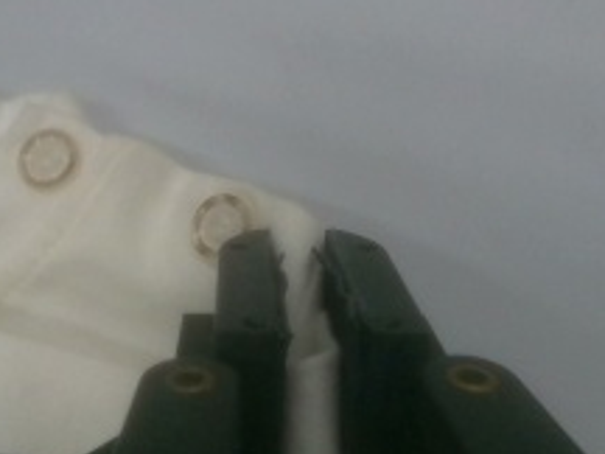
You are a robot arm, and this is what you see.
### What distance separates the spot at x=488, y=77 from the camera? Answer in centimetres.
From the viewpoint of this photo, the spot at x=488, y=77 is 15 centimetres away.

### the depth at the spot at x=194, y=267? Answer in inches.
The depth of the spot at x=194, y=267 is 4 inches.

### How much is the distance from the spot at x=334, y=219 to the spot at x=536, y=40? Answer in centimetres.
A straight line from the spot at x=334, y=219 to the spot at x=536, y=40 would be 7 centimetres long.

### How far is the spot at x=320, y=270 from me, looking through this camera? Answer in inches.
Relative to the camera, the spot at x=320, y=270 sits at a depth of 4 inches.

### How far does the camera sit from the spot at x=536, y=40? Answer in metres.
The distance between the lens and the spot at x=536, y=40 is 0.16 metres.

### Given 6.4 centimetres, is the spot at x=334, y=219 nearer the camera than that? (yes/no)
no

